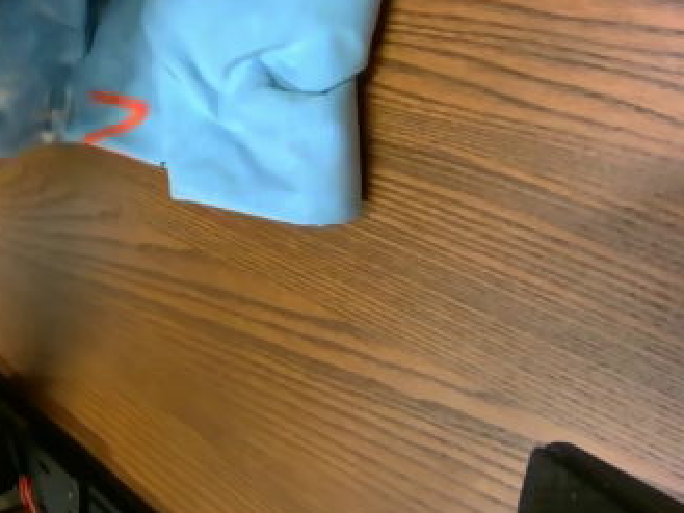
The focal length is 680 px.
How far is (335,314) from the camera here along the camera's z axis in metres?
0.338

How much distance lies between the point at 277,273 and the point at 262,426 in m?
0.094

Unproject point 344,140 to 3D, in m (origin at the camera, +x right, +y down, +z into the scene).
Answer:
(0.000, -0.049, 0.288)

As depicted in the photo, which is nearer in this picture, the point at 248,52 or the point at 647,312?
the point at 647,312

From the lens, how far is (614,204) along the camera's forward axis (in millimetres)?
259

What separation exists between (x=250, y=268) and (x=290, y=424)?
0.088m

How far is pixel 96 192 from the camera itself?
42.6 cm

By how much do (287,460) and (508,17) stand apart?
0.820 ft

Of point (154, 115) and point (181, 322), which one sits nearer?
point (154, 115)

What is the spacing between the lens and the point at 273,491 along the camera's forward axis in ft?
1.281

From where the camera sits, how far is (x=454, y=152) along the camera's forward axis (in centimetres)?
28.7

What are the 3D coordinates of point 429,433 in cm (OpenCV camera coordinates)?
(3.8, 8.0, 32.3)

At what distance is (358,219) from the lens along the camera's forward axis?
319 millimetres

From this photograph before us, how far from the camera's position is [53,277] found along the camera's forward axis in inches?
18.81

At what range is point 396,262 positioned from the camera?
1.027 feet

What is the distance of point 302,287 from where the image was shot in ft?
1.136

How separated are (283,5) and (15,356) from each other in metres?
0.410

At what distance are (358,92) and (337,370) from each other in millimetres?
137

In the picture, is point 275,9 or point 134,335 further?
point 134,335

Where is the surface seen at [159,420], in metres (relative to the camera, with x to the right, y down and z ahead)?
(-0.122, 0.110, 0.439)

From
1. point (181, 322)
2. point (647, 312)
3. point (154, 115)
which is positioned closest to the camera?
point (647, 312)

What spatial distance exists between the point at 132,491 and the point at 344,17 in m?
0.369

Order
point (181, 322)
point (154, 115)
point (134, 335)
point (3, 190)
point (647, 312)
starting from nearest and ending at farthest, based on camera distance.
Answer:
point (647, 312), point (154, 115), point (181, 322), point (134, 335), point (3, 190)
